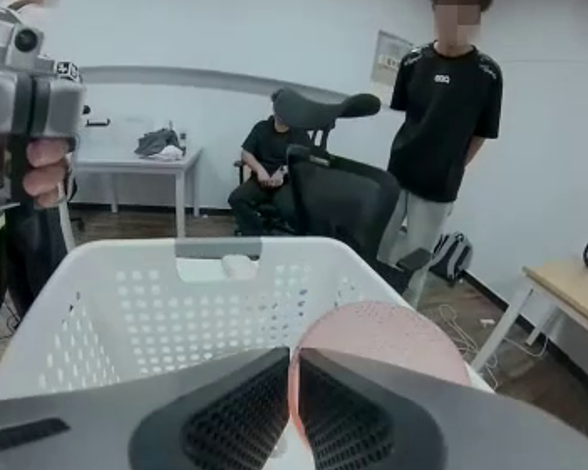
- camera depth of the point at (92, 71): 70.4in
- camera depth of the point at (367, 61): 90.2in
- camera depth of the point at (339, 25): 81.5in
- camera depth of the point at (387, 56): 90.6in
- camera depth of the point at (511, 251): 73.6in
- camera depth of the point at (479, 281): 86.2in
